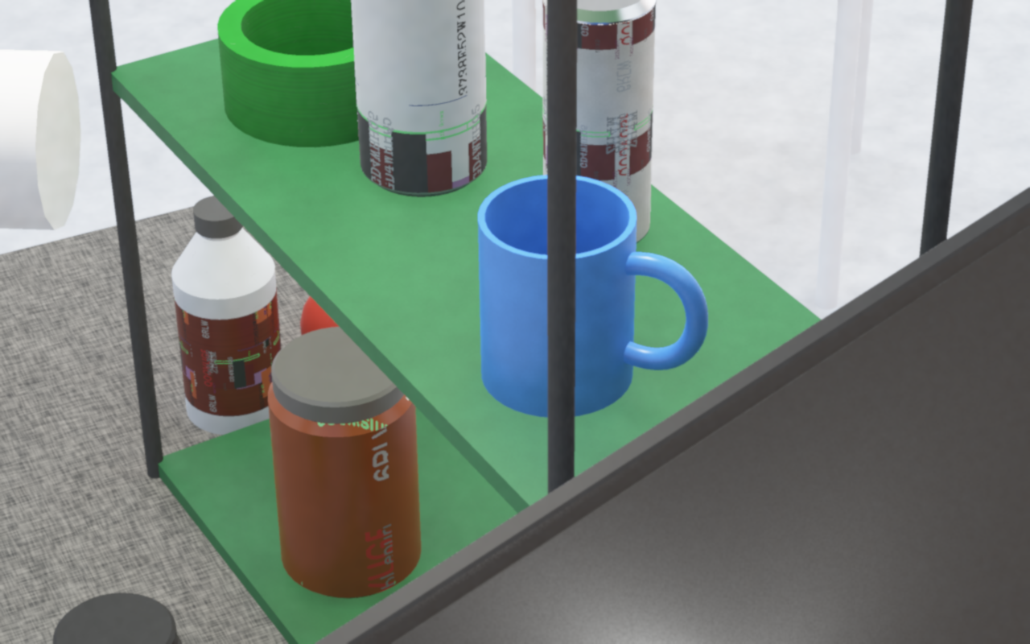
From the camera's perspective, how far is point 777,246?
3065 mm

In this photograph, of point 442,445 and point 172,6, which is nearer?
point 442,445

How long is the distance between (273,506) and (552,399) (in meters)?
0.533

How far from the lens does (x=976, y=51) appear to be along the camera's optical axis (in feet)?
11.450

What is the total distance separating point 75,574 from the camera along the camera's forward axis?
1417 mm

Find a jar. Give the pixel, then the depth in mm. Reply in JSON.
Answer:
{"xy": [343, 468], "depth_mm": 1318}

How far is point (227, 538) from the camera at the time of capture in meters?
1.426

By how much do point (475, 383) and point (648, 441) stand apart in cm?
37.7

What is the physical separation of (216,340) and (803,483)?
75.8cm

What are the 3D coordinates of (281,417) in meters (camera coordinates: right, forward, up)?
(-0.129, 1.319, -0.053)

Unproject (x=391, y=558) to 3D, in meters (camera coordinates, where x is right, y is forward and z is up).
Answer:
(-0.071, 1.367, -0.135)

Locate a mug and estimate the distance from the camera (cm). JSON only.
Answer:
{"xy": [595, 297], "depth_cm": 103.0}

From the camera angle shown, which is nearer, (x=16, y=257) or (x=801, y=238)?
(x=16, y=257)

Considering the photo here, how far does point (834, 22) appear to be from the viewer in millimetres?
3569

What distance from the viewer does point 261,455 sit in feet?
4.893

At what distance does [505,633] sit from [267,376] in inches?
33.08

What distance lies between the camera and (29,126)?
1.107 metres

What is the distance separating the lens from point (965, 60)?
3.189 ft

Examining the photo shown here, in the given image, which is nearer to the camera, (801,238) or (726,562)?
(726,562)
